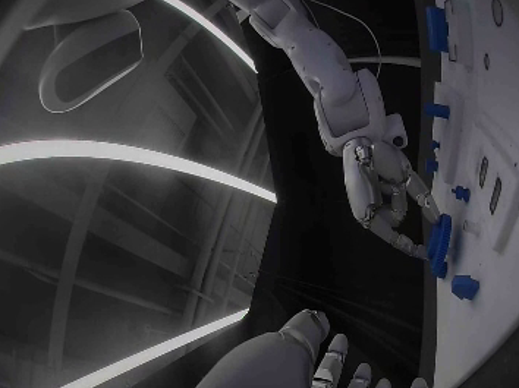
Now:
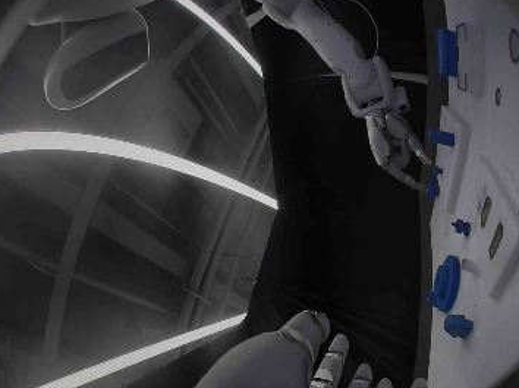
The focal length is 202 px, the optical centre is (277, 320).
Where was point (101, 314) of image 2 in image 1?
[104, 318]
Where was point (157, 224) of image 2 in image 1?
[156, 225]
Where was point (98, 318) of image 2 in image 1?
[102, 322]
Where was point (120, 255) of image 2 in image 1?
[121, 258]
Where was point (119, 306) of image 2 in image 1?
[122, 309]
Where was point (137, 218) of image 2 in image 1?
[136, 221]
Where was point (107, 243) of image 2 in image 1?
[107, 247]
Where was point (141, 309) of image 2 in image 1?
[144, 311]
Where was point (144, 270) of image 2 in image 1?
[145, 271]
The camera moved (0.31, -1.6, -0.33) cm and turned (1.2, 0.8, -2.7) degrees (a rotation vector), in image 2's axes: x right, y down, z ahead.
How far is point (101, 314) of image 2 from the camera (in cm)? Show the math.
Match in image 1: (104, 318)
Lens distortion: too large to triangulate
Depth by eye ≈ 158.2 cm
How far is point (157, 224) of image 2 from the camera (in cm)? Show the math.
Match in image 1: (156, 225)
Lens distortion: too large to triangulate
Depth by eye ≈ 188.9 cm
